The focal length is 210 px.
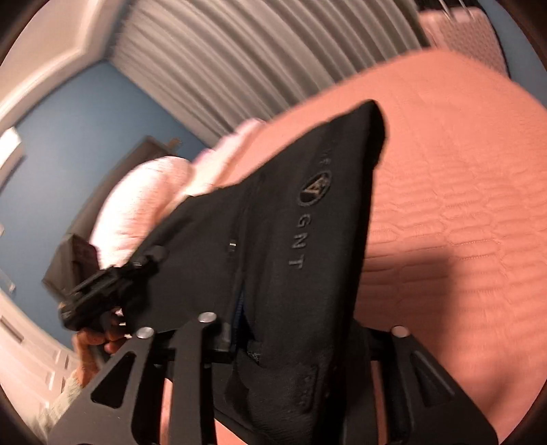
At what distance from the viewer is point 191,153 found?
6.404 feet

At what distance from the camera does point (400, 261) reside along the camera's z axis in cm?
19.8

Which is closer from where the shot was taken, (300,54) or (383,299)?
(383,299)

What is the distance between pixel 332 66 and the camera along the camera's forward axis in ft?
3.419

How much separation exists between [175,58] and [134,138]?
0.838 m

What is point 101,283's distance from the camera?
0.159 m

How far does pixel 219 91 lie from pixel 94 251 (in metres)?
1.729

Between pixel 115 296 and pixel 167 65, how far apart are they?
200.7 cm

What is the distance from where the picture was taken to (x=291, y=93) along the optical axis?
130.1 centimetres

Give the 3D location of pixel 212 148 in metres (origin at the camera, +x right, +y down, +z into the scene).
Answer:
(-0.672, -0.829, 2.045)

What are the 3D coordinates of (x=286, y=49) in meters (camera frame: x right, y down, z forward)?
(0.063, -1.149, 1.012)

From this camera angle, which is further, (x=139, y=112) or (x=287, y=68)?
(x=139, y=112)

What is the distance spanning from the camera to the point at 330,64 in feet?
3.405

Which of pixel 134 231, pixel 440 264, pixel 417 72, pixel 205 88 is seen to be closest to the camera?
pixel 440 264

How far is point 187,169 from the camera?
3.772 feet

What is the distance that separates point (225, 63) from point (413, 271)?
171.6 cm

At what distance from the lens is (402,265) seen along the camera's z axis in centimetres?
19.3
